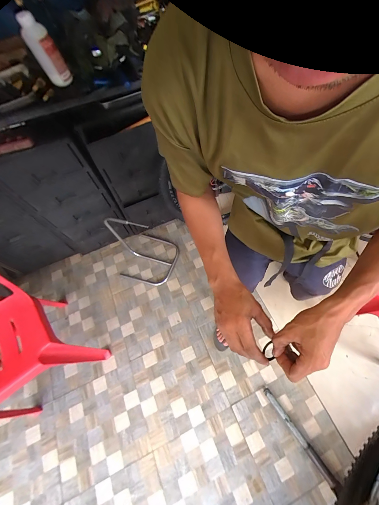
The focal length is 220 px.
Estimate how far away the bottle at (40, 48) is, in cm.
72.9
